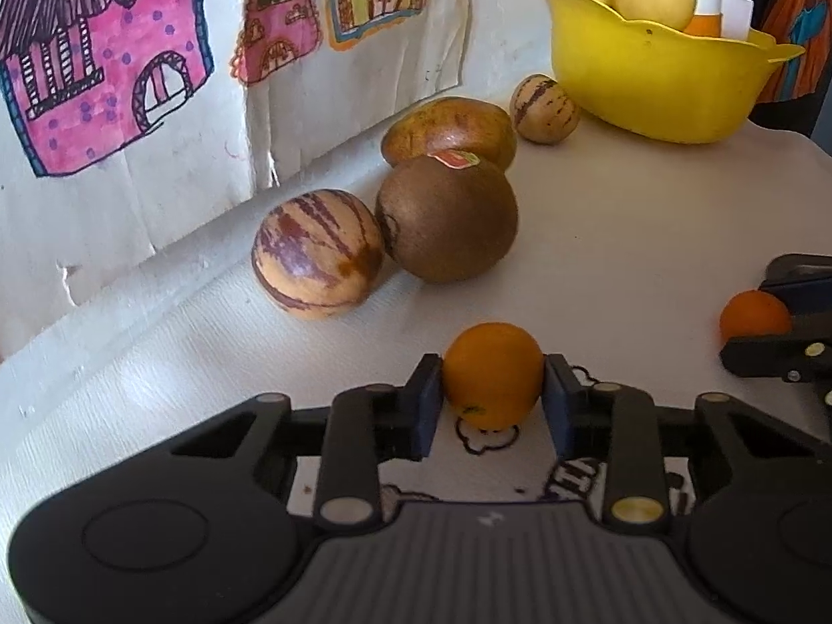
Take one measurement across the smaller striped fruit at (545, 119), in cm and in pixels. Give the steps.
Real size ≈ 4.7 cm
Edges: (520, 83), (561, 141)
Size in the image = √((561 − 520)² + (141 − 83)²) = 71 px
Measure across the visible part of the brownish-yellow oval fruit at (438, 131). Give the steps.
Real size ≈ 6.9 cm
Edges: (387, 130), (516, 134)
Size in the image = √((516 − 387)² + (134 − 130)²) = 129 px
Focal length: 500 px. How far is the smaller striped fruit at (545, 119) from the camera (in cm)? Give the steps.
Distance from the camera = focal length × real size ÷ size in the image = 500 × 4.7 ÷ 71 = 33.1 cm
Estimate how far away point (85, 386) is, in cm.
13.3
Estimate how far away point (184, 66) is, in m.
0.136
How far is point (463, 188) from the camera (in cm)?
19.4
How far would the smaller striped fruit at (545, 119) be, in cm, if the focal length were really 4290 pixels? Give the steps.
Distance from the camera = focal length × real size ÷ size in the image = 4290 × 4.7 ÷ 71 = 284.0 cm
